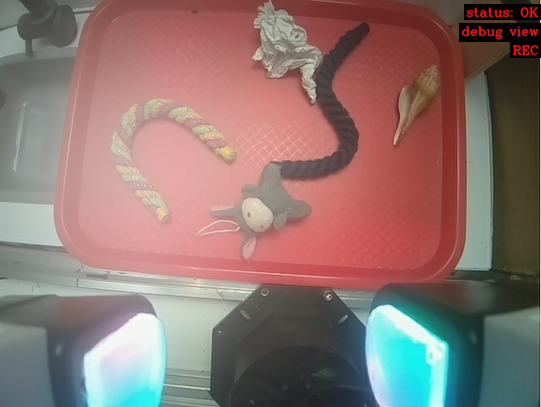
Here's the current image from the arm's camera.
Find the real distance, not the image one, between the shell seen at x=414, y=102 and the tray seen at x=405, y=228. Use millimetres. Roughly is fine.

127 mm

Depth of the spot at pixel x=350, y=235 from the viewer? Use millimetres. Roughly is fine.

281 mm

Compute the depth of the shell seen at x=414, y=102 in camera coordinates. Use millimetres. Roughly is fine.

270 mm

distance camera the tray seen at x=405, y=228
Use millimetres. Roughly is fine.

282 mm

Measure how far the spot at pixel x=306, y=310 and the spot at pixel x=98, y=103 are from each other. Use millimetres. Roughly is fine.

302 mm

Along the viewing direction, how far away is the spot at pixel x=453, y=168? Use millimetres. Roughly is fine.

275 mm

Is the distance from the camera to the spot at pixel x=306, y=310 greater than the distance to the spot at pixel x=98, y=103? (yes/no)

no

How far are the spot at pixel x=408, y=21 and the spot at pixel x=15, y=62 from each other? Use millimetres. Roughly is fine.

463 mm

